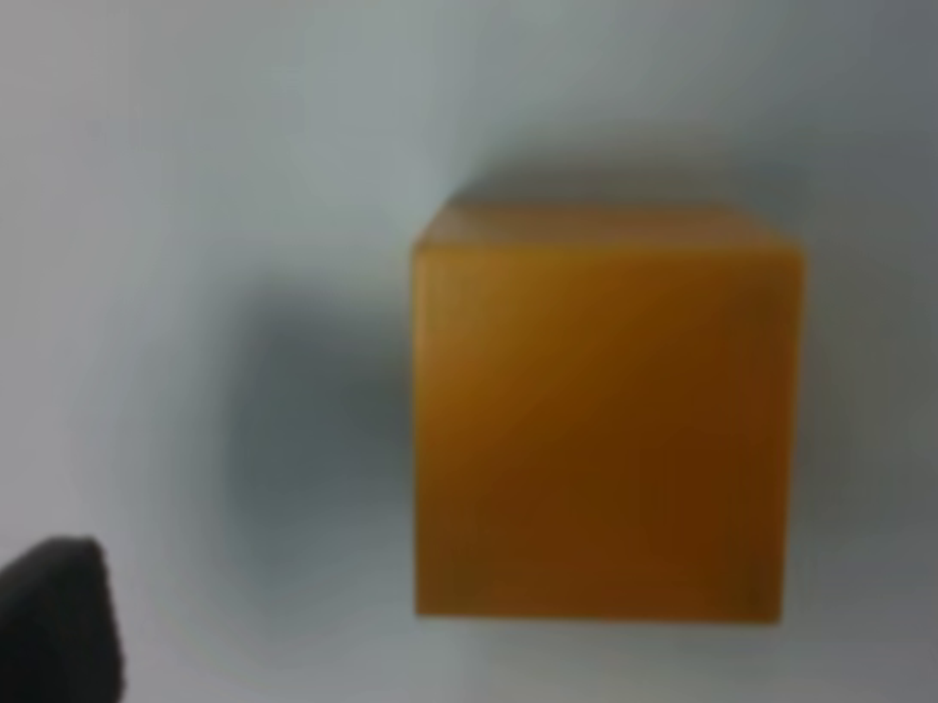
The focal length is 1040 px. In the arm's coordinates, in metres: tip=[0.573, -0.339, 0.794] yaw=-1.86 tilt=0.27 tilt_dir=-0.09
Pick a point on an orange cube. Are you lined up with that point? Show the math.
Orange cube: pixel (605, 415)
Spot straight below the gripper: (516, 573)
Offset right in the image ≈ 0.008 m
Offset up in the image ≈ 0.021 m
Image right, in the arm's axes = (cos(yaw), sin(yaw)) = (cos(-1.86), sin(-1.86)) = (-0.285, -0.958)
Image up, in the arm's axes = (-sin(yaw), cos(yaw)) = (0.958, -0.285)
Move = offset right × image right + offset up × image up = 0.008 × (-0.285, -0.958) + 0.021 × (0.958, -0.285) = (0.018, -0.014) m
New position = tip + move = (0.573, -0.339) + (0.018, -0.014) = (0.591, -0.353) m
Distance to move = √(0.018² + (-0.014)²) = 0.023 m
Lined up (within 0.02 m)? 0.023 ≥ 0.02, so no
